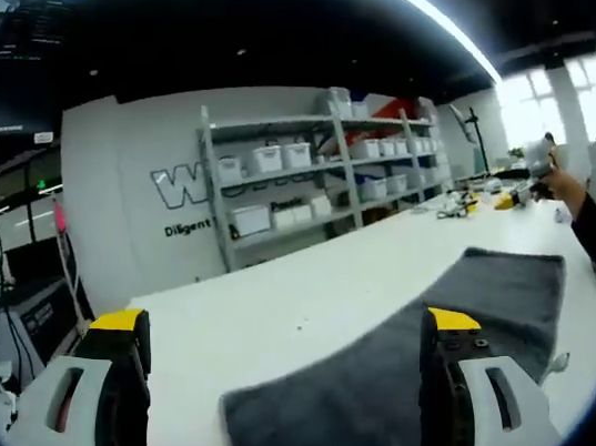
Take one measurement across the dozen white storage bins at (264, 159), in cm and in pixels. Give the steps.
Real size ≈ 27.6 cm
Edges: (253, 160), (281, 158)
Size in the image = √((281 - 253)² + (160 - 158)²) = 28 px
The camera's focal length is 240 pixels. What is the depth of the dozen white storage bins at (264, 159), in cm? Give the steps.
Depth = focal length × real size / size in the image = 240 × 27.6 / 28 = 236.6 cm
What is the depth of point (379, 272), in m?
0.633
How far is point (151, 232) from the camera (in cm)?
228.4
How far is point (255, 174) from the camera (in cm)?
223.9
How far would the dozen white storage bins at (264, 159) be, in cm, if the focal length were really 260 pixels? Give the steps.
Depth = focal length × real size / size in the image = 260 × 27.6 / 28 = 256.3 cm
